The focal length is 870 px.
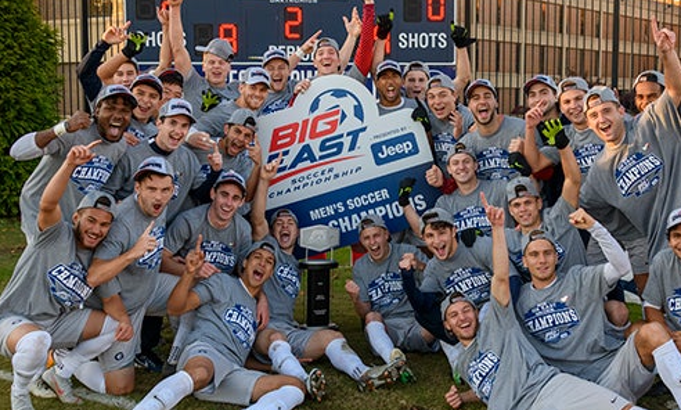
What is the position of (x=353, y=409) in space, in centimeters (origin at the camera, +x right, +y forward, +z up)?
(8, 532, -124)

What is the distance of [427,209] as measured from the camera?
22.6ft

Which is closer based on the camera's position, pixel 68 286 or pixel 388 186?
pixel 68 286

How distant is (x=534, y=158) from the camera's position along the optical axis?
621 centimetres

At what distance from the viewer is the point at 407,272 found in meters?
6.04

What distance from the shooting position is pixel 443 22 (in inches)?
428

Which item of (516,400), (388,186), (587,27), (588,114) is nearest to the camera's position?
(516,400)

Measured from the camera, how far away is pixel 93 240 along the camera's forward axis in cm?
529

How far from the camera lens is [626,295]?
25.5 ft

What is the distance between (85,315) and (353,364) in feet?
5.72

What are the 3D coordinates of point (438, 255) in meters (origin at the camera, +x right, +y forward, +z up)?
(0.67, 5.97, -0.35)

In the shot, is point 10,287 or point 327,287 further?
point 327,287

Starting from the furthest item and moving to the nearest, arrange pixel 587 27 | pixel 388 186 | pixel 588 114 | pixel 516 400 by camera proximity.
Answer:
pixel 587 27 > pixel 388 186 > pixel 588 114 > pixel 516 400

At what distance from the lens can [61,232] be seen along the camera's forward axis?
5.24 metres

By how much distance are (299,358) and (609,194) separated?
2418mm

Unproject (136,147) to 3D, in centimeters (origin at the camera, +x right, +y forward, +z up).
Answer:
(-142, 620, 40)

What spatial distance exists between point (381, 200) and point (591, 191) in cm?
175

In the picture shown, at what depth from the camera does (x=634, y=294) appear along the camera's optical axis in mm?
7633

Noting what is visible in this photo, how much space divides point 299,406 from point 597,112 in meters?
2.67

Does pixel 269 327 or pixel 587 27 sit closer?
pixel 269 327

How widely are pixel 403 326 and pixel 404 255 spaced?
1.89 ft

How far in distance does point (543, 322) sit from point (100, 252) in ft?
8.79

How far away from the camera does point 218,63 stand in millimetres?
7698
